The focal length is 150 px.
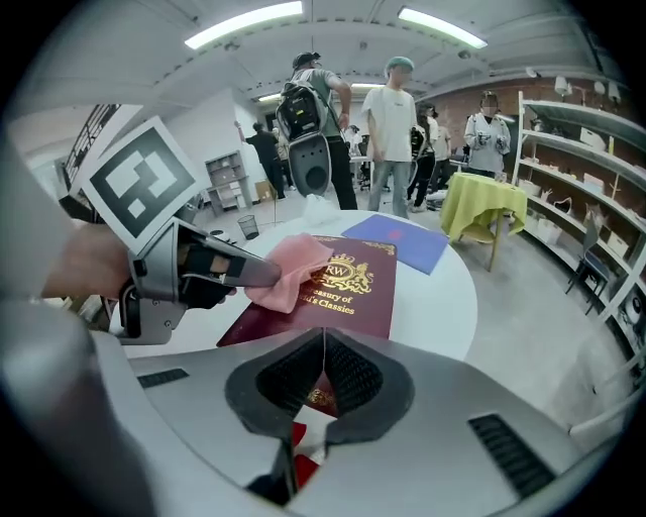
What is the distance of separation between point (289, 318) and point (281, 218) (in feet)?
8.13

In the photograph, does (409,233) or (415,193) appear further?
(415,193)

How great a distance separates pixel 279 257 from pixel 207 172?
4.33 meters

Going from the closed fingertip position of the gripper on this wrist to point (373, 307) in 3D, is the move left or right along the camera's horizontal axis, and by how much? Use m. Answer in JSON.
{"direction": "right", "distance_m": 0.056}

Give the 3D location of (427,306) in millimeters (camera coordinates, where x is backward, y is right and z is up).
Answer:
(-180, 139, -73)

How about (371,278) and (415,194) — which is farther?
(415,194)

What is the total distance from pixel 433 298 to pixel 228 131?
4333 mm

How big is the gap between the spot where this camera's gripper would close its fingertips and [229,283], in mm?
81

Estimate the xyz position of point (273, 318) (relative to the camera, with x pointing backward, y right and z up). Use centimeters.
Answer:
(-15.0, -5.5, -6.9)

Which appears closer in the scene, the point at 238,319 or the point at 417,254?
the point at 238,319

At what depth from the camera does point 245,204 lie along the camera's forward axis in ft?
10.72

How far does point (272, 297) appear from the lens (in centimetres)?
16.6

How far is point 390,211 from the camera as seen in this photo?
6.924 ft

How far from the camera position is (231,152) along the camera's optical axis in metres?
2.75

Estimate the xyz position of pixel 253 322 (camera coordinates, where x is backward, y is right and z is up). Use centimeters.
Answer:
(-14.6, -7.6, -7.4)

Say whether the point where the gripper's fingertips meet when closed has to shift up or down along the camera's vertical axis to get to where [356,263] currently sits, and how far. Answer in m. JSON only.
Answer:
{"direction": "up", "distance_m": 0.040}

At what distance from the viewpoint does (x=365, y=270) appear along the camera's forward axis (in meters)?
0.19

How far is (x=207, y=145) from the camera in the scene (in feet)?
8.49

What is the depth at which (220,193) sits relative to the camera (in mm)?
3109

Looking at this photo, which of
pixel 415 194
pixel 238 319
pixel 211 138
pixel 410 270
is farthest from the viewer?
pixel 211 138

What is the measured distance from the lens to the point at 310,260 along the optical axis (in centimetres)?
20.6

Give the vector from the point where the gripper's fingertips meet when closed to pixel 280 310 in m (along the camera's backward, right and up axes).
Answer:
(-0.048, -0.042, -0.008)

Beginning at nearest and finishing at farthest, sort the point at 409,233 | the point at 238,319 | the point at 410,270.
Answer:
the point at 238,319, the point at 410,270, the point at 409,233

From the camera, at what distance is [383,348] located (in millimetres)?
71

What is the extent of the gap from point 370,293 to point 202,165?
4.51 metres

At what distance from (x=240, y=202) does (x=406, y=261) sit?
3.85 m

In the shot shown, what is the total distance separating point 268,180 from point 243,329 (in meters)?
3.79
